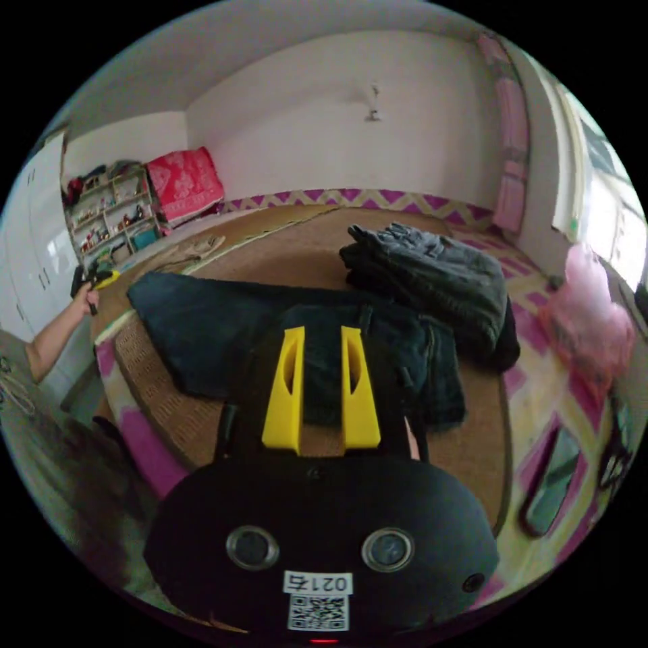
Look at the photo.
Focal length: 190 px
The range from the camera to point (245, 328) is 45 cm.
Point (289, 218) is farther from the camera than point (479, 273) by 110 cm.
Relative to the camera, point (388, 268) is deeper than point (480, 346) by 12 cm.
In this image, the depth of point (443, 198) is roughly 156 cm.
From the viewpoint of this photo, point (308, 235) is 106 cm away.
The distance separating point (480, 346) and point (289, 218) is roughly 166 cm.
